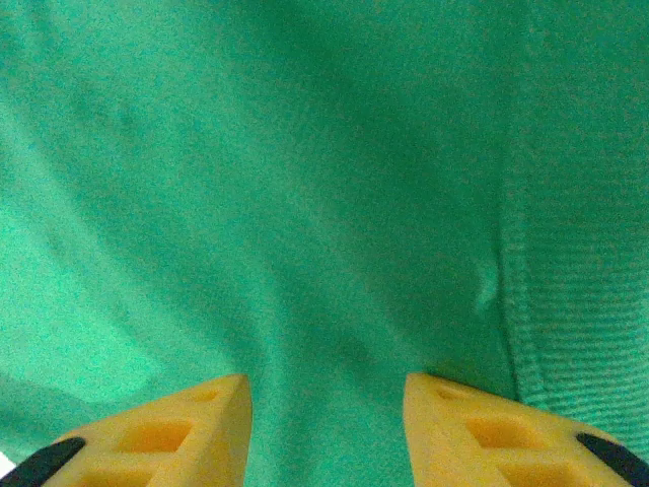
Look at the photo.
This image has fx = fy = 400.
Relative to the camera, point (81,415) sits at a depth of 19.6 cm.
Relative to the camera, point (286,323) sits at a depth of 11.6 cm.
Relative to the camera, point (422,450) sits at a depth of 7.7 cm.
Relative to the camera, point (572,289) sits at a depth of 8.1 cm.
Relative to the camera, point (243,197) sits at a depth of 10.9 cm.
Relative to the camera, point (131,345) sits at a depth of 16.4 cm.
